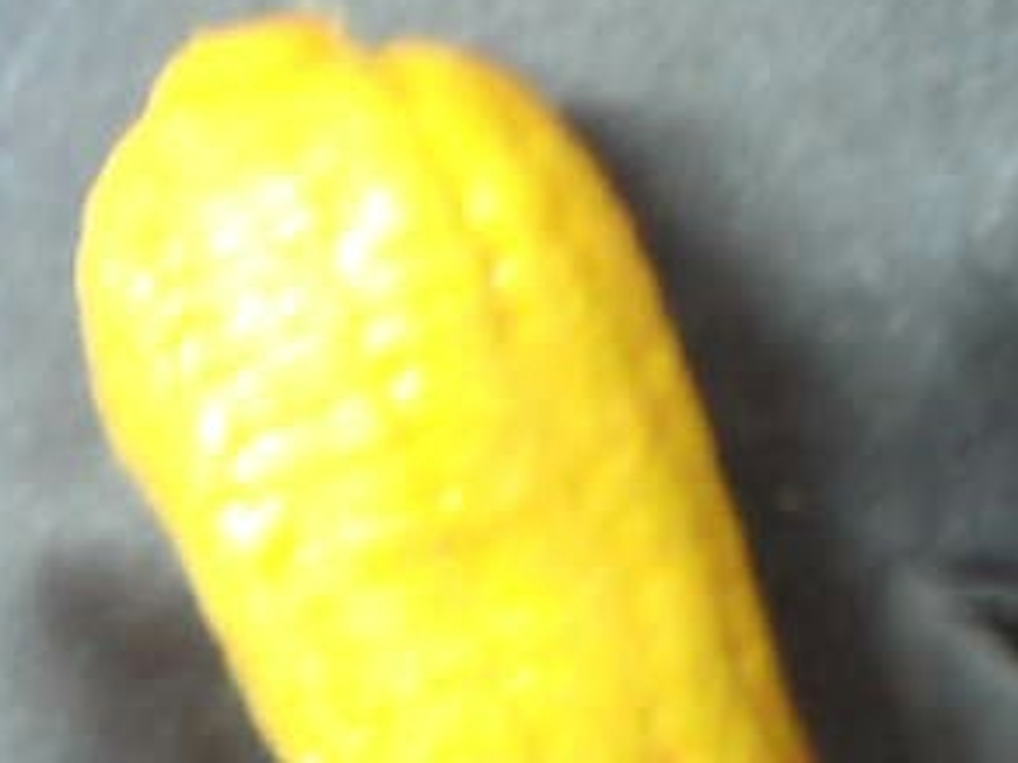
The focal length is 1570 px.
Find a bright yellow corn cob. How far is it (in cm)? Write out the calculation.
Position in the image: (393, 386)
Edges: (252, 707), (740, 532)
Size in the image = √((740 - 252)² + (707 - 532)²) = 518 px
Actual size ≈ 3.9 cm
Depth = focal length × actual size / size in the image = 1570 × 3.9 / 518 = 11.8 cm
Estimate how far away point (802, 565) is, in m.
0.142
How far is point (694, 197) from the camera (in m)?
0.140
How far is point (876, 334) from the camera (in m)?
0.141
